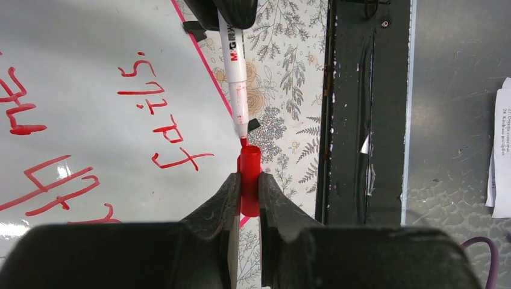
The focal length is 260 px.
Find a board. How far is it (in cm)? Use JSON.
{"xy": [119, 142], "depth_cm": 22.1}
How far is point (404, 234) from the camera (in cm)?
3.3
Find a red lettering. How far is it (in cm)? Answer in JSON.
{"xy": [190, 158], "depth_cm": 27.1}
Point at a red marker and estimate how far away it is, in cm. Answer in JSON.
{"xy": [249, 165], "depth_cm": 13.7}
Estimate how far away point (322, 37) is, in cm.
38.1
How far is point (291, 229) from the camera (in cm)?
7.1
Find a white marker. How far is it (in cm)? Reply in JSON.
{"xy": [231, 36], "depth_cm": 11.1}
